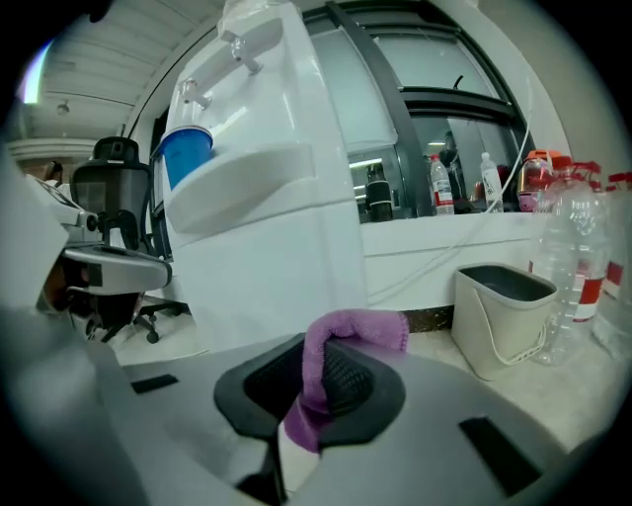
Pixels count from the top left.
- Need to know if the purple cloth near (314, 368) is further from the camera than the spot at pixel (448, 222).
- No
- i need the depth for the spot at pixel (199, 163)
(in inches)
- From where the picture was taken, the spot at pixel (199, 163) is about 5.3 in away.
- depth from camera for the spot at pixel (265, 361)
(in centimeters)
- The distance between the lens and the spot at pixel (265, 361) is 6.5 cm.
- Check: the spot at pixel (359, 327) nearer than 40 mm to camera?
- No
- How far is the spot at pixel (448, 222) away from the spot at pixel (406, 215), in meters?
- The straight-line distance between the spot at pixel (448, 222) and the spot at pixel (406, 215) is 0.291 m.
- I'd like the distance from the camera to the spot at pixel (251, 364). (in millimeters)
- The z-distance from the camera to the spot at pixel (251, 364) is 60 mm.
